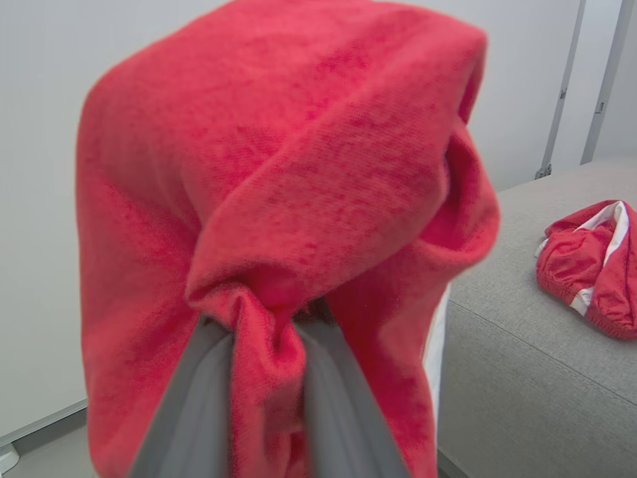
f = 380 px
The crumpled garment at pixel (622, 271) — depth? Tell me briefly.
That's 435 millimeters.
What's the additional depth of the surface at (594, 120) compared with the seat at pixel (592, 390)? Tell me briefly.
It's 930 millimeters deeper.
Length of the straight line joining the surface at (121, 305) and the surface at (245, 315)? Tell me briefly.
They're about 49 millimeters apart.
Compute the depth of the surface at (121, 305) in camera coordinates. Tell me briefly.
Its depth is about 100 millimeters.
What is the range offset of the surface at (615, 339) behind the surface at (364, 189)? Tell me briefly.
Roughly 339 millimeters.
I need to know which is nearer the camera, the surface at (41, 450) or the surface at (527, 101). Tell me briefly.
The surface at (41, 450) is nearer.
